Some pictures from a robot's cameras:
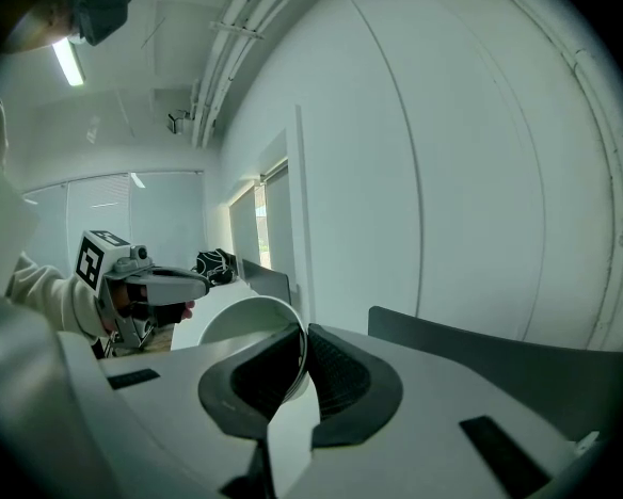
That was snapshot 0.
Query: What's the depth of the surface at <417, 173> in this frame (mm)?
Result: 355 mm.
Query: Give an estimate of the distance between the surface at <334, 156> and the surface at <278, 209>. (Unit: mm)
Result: 761 mm.
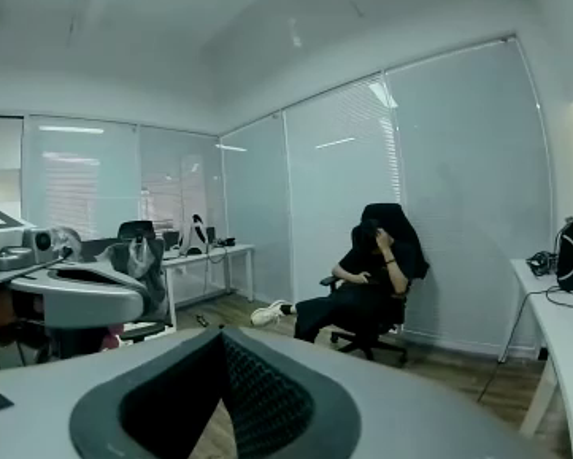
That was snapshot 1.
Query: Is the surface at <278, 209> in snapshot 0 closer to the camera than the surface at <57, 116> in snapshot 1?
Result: Yep.
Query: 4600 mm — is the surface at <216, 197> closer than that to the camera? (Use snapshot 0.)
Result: Yep.
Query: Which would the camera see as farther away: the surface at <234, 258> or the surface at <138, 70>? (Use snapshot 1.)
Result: The surface at <234, 258>.
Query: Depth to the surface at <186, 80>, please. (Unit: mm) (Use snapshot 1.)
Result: 2582 mm.
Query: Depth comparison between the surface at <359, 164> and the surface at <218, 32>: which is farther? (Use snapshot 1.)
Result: The surface at <218, 32>.
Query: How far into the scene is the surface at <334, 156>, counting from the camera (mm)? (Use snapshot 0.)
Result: 556 mm.
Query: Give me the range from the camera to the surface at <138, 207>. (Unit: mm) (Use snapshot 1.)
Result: 2258 mm.
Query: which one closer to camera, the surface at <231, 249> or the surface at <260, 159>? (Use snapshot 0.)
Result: The surface at <260, 159>.
